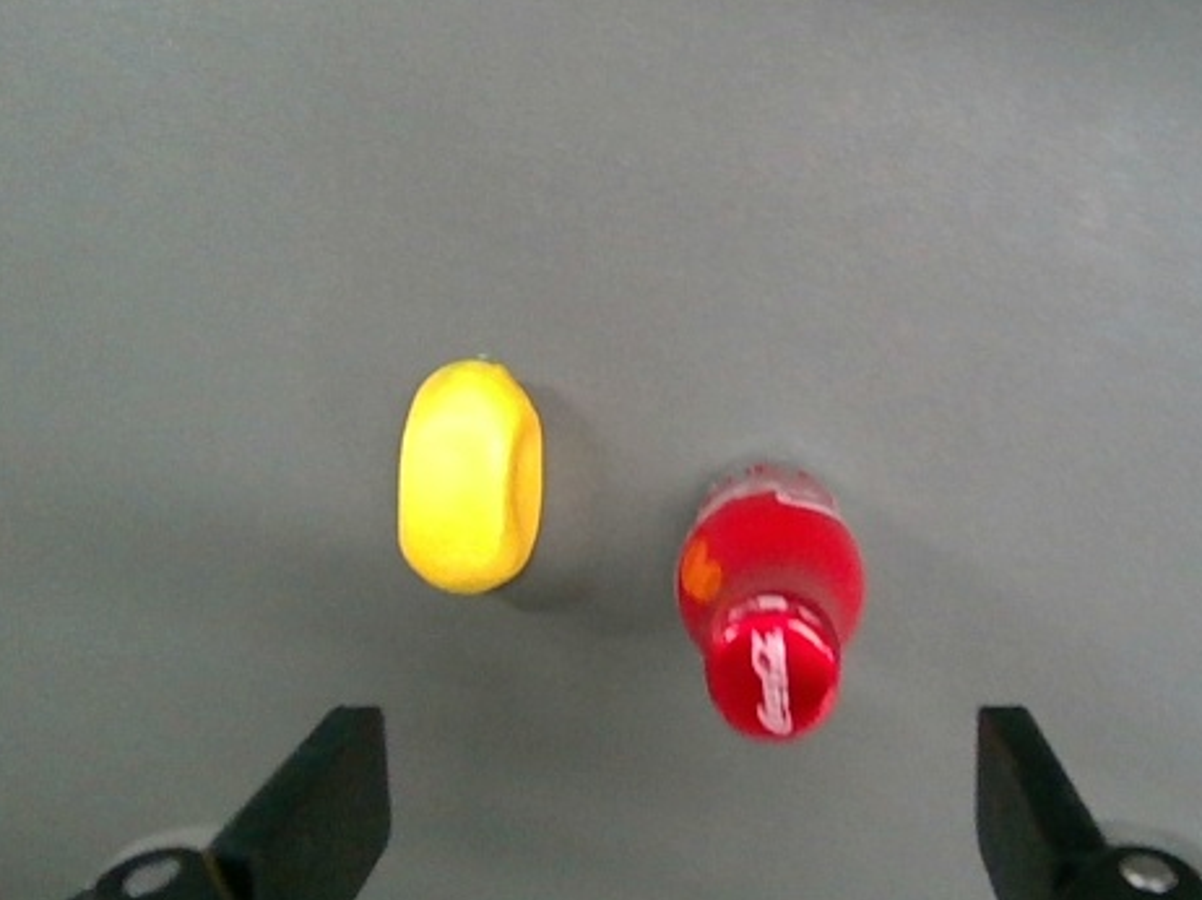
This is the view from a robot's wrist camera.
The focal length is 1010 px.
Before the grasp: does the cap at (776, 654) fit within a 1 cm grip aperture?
nope
